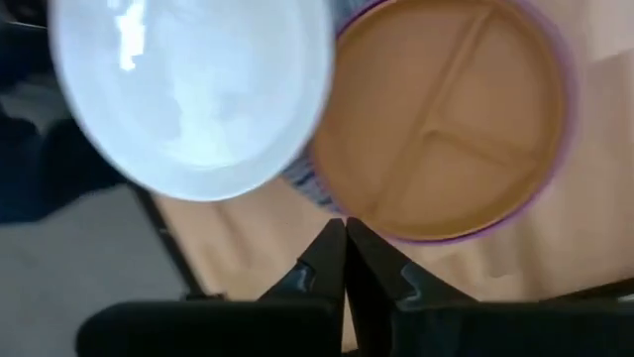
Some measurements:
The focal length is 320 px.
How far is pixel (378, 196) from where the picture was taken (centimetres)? Approximately 28.6 centimetres.
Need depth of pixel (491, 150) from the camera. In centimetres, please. Approximately 26.9 centimetres.
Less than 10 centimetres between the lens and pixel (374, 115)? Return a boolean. False
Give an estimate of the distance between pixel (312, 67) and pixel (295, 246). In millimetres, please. Approximately 181 millimetres.
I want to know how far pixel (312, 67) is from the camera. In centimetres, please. Approximately 24.1 centimetres.
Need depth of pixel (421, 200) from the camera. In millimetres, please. Approximately 285 millimetres.
